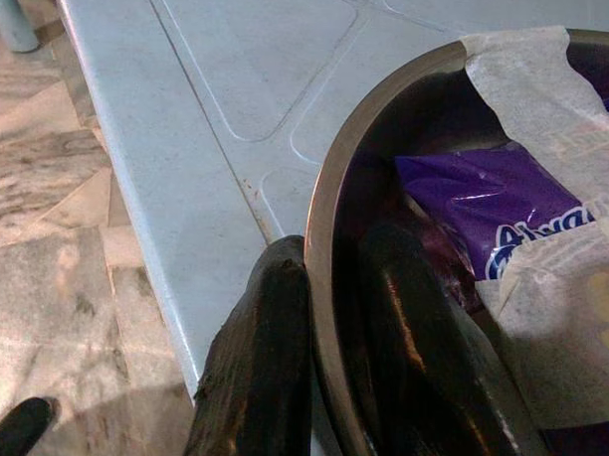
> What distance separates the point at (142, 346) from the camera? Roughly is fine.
It's about 0.77 m away.
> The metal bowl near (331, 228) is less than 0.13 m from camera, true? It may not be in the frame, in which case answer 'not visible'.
Yes
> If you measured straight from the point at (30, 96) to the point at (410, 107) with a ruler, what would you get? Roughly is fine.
They're about 1.24 m apart.
